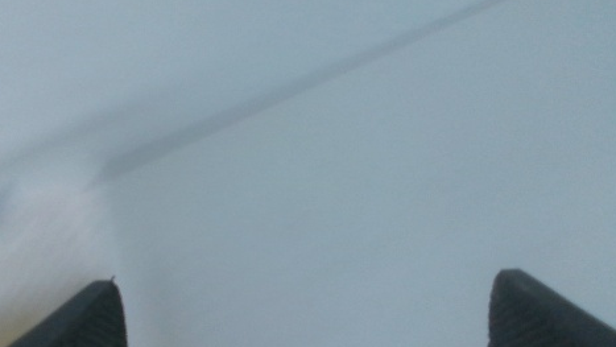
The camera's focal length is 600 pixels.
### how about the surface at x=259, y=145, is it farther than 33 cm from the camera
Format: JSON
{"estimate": true}

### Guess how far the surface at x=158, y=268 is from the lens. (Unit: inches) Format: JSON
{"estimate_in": 19.2}

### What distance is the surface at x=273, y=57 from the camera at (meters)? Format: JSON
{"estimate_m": 0.527}

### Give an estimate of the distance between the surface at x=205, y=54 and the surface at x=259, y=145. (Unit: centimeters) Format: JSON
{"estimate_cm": 9.5}

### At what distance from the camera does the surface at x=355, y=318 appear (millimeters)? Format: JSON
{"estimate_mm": 458}

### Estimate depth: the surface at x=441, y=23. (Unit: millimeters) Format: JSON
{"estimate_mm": 575}

